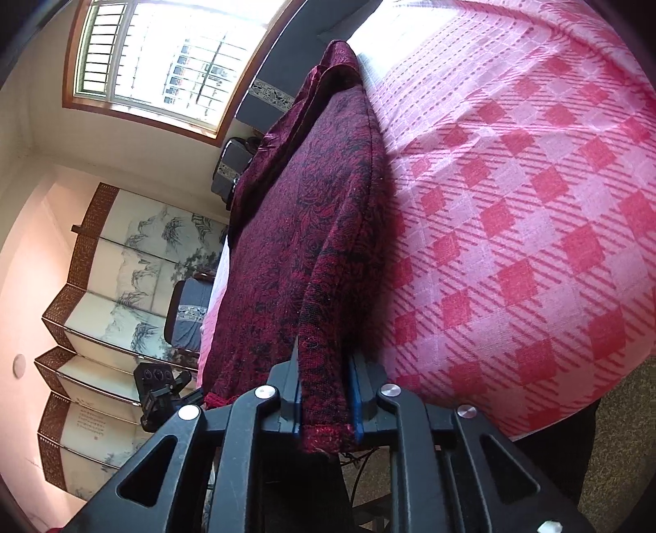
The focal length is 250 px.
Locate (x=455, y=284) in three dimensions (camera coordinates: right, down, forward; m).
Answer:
(0.046, 0.002, 0.083)

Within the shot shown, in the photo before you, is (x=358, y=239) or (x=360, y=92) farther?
(x=360, y=92)

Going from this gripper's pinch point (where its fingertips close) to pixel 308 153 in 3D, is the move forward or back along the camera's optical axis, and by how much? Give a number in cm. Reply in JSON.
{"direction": "forward", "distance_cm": 10.9}

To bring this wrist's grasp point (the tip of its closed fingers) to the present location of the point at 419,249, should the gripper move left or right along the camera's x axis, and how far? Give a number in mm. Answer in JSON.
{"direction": "right", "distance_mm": 39}

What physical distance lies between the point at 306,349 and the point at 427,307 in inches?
1.93

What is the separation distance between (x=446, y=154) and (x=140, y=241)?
239.5cm

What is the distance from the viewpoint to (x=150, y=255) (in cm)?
180.8

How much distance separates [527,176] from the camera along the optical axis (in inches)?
2.46

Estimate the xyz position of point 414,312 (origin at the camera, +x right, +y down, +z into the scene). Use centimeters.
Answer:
(3.5, 1.3, 9.7)

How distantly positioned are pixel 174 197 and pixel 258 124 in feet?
3.800

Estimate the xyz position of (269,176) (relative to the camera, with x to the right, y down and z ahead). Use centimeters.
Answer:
(-9.7, -17.2, 38.9)

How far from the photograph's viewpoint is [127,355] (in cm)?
140.5

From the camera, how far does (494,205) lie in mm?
75

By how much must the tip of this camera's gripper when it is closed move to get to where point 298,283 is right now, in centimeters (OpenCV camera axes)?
(-1.9, -3.3, 2.9)

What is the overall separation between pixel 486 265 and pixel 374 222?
0.055 m

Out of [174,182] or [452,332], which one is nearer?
[452,332]

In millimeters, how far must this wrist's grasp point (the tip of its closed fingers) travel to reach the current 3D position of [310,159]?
176

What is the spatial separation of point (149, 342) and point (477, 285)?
214.6cm

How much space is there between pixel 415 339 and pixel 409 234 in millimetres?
48

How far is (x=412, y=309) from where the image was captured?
9.8 centimetres

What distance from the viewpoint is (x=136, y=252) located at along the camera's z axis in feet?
5.699

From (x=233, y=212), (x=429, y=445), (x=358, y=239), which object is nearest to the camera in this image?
(x=429, y=445)

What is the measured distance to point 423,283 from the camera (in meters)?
0.097

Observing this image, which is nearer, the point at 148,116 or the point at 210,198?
the point at 148,116

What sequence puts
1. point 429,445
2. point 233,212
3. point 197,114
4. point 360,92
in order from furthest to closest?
point 197,114
point 233,212
point 360,92
point 429,445

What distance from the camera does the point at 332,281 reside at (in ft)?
0.334

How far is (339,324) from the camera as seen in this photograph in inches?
4.03
